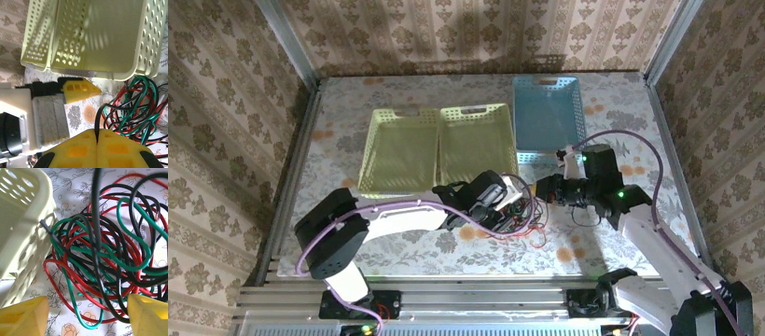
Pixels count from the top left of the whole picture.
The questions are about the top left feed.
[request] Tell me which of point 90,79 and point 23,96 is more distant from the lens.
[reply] Point 90,79.
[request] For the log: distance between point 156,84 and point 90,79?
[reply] 15.6 cm.
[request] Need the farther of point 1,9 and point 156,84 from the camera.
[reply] Point 1,9.
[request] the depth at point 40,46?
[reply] 50.4 cm.
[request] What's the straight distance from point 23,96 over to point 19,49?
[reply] 71.4 cm.
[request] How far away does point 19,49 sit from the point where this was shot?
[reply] 73.7 cm.
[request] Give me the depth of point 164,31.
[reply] 20.3 cm.
